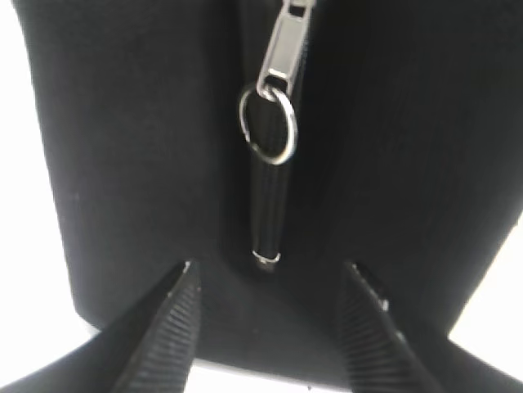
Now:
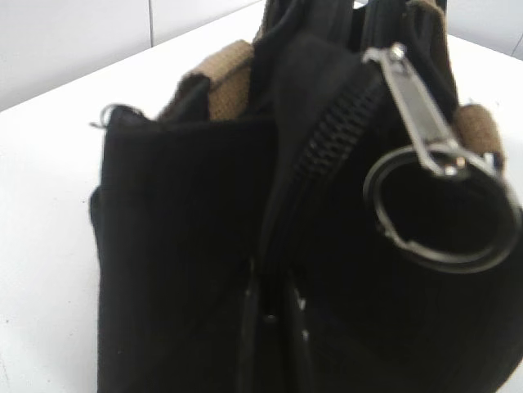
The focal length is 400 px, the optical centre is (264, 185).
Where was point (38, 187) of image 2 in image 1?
out of view
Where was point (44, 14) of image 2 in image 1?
out of view
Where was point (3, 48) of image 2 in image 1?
out of view
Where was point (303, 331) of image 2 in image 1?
on the gripper
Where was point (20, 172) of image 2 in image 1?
out of view
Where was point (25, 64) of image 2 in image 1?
out of view
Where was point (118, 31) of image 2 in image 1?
out of view
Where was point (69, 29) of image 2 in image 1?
out of view
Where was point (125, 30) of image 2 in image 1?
out of view
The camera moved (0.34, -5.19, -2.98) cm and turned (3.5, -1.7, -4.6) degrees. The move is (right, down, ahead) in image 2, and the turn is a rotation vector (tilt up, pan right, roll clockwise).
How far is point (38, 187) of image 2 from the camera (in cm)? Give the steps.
Same point in image 1: out of view, so can't triangulate
Estimated depth ≈ 30.5 cm
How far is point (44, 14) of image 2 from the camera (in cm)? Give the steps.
Same point in image 1: out of view, so can't triangulate
Estimated depth ≈ 41.1 cm
